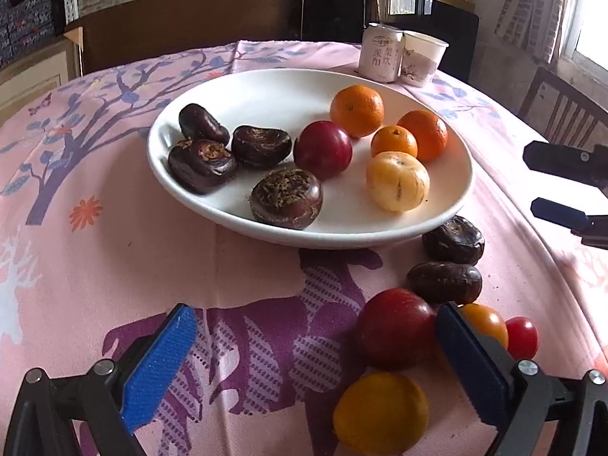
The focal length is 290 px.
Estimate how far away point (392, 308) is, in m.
0.111
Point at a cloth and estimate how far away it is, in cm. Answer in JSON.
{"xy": [64, 244], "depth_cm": 14.7}
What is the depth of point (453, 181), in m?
0.196
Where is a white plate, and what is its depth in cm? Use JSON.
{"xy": [285, 99], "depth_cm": 28.9}
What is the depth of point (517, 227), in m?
0.202
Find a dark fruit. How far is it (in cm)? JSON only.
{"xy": [287, 198], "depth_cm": 15.0}
